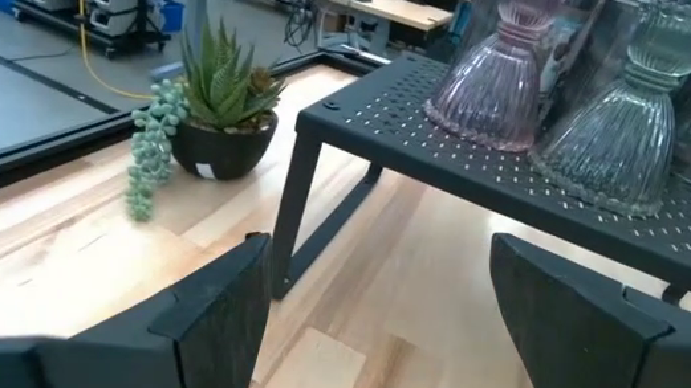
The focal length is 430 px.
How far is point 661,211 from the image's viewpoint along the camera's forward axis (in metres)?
0.22

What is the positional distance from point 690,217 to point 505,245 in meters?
0.18

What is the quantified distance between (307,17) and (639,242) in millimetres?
2705

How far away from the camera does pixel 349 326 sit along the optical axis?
284 mm

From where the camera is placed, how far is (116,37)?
110.57 inches

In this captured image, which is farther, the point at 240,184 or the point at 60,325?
the point at 240,184

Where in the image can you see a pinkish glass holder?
(500, 68)

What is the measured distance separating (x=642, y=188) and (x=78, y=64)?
10.077 feet

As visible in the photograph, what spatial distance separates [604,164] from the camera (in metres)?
0.21

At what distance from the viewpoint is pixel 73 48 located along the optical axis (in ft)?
9.10

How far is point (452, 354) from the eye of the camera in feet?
0.93

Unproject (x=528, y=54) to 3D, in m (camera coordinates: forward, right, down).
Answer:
(0.235, 0.102, -0.078)

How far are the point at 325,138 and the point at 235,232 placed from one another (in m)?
0.15

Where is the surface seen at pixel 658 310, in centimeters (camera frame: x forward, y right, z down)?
(6.6, 4.9, 1.8)

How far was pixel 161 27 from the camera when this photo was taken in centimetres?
311.7

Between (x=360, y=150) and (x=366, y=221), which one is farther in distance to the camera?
(x=366, y=221)

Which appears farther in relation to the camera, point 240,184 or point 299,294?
point 240,184

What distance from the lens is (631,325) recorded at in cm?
6.2
